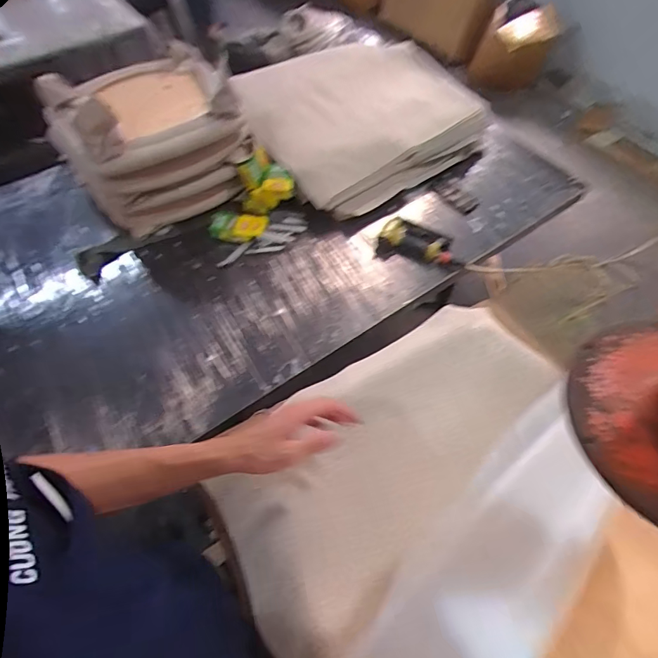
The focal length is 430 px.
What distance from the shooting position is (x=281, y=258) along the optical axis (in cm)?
125.0

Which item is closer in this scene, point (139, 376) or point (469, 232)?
point (139, 376)

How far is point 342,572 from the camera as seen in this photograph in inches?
22.45

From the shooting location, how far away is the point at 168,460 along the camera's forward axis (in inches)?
19.24

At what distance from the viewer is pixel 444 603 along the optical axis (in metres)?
0.405

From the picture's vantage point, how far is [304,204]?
1370mm

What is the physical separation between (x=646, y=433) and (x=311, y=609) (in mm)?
445

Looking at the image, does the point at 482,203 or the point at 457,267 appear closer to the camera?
the point at 457,267

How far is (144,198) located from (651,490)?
124.3cm

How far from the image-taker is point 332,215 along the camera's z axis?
1311 millimetres

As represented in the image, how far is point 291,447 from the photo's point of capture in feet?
1.629

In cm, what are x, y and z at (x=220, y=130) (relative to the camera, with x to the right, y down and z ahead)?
(-28.9, -53.2, 116.2)

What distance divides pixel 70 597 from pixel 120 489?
252mm

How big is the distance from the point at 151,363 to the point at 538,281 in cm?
154.1

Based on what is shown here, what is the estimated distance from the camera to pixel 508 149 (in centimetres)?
154.6

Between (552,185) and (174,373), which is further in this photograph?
(552,185)

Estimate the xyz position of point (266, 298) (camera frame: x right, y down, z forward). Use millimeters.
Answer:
(-167, -81, 1164)

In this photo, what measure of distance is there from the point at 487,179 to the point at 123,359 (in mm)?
1280

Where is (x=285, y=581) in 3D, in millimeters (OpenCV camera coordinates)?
(-56, 324, 556)

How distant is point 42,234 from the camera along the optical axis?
4.367ft

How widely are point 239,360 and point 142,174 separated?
0.549 metres

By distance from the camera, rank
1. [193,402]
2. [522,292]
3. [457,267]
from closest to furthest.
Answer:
1. [193,402]
2. [457,267]
3. [522,292]

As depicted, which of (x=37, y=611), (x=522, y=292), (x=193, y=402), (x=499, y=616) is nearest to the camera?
(x=37, y=611)
